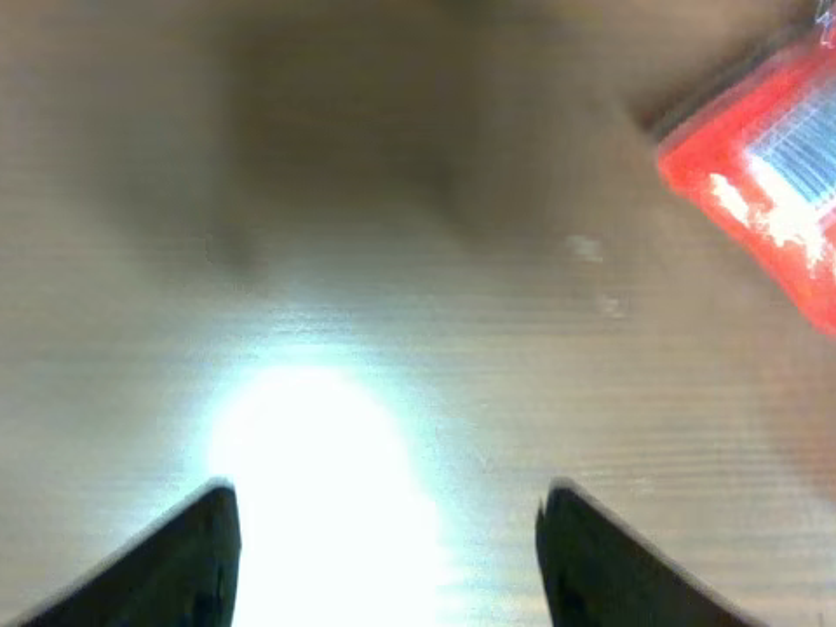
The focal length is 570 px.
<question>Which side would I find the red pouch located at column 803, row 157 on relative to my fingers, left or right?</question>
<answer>Looks like right.</answer>
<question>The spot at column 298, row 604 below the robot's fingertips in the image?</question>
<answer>Yes.</answer>
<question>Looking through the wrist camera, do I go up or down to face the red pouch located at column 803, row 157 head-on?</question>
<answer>Up, in the image.</answer>
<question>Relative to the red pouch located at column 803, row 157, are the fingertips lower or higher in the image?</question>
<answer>The fingertips are lower in the image.</answer>
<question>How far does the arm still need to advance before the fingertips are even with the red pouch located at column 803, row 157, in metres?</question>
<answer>0.072 meters.</answer>
